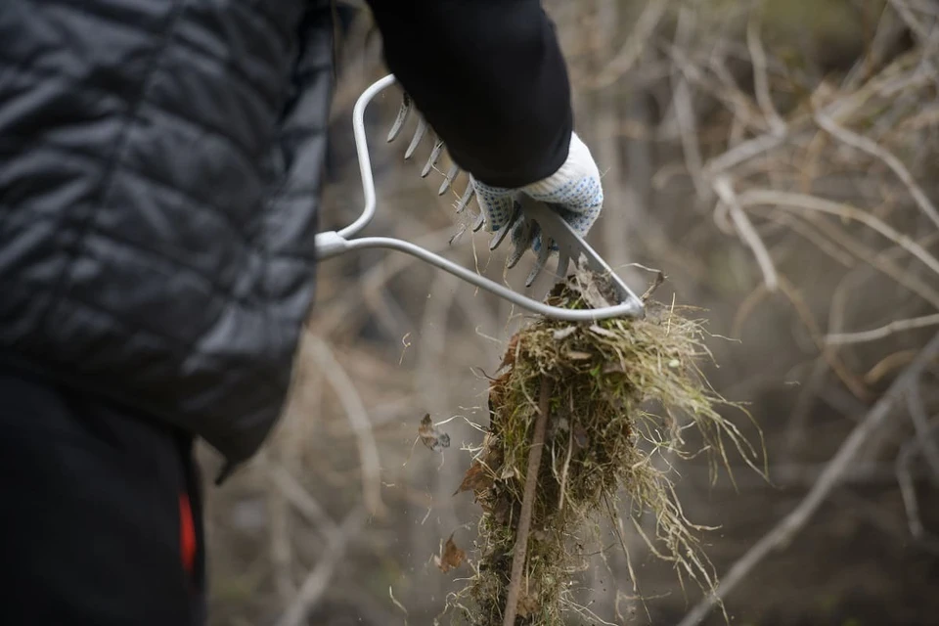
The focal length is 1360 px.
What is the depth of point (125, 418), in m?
0.978
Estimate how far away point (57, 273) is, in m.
0.944
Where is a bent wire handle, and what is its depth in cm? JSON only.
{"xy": [447, 265], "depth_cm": 126.0}
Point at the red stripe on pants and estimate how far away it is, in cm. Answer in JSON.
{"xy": [187, 534], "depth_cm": 102.4}
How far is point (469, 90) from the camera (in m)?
1.100
